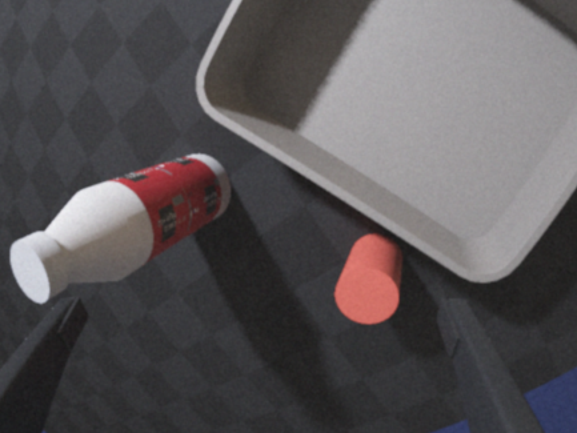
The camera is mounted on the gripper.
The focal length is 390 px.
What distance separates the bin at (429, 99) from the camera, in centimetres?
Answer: Approximately 23 centimetres.
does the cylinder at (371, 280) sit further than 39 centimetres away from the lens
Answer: No.
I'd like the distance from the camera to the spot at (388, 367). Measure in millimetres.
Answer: It's about 295 millimetres away.
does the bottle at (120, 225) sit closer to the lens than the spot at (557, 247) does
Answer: Yes.
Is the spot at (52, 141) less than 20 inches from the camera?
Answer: Yes.
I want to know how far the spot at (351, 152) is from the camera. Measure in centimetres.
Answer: The camera is 25 centimetres from the spot at (351, 152).
